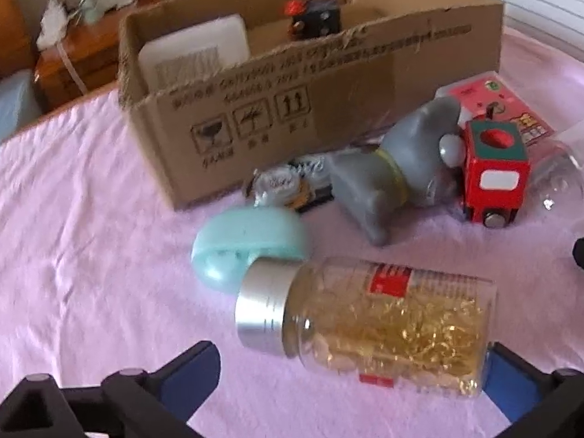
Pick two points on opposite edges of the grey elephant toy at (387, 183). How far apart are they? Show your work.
Real span ≈ 6.5 cm
Edges: (345, 207), (462, 142)
Apparent span = √((462 − 345)² + (207 − 142)²) = 134 px
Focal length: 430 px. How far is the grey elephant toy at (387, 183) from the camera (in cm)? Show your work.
Depth = focal length × real span / apparent span = 430 × 6.5 / 134 = 20.9 cm
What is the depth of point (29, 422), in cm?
6.8
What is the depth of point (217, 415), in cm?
16.1
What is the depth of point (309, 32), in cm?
35.6
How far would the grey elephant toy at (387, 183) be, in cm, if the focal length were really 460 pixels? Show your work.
Depth = focal length × real span / apparent span = 460 × 6.5 / 134 = 22.3 cm
